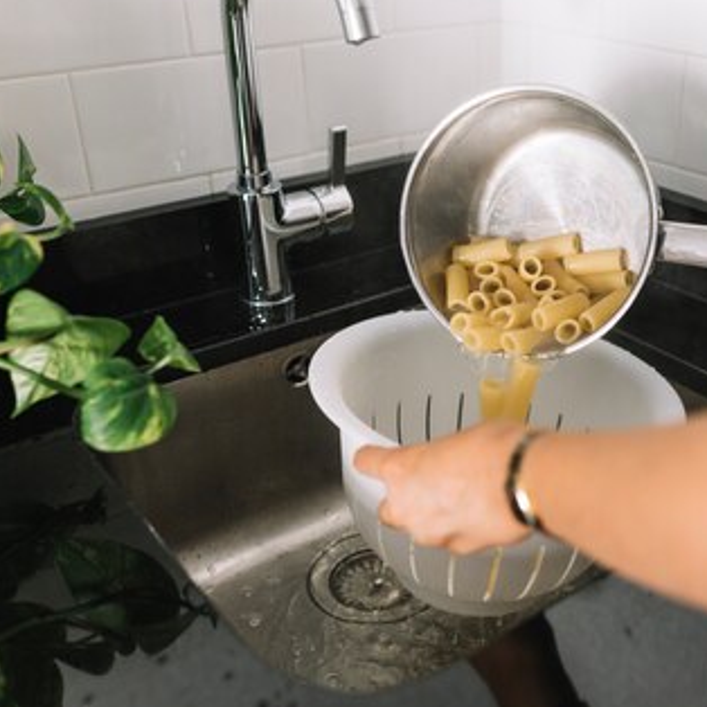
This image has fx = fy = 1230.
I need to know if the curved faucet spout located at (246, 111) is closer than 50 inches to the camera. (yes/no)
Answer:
Yes
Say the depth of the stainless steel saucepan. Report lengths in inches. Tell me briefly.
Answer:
Approximately 32.8 inches.
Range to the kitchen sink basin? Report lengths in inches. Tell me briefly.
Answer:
Maybe 35.9 inches.
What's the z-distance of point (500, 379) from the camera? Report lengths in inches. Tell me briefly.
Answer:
Close to 31.4 inches.
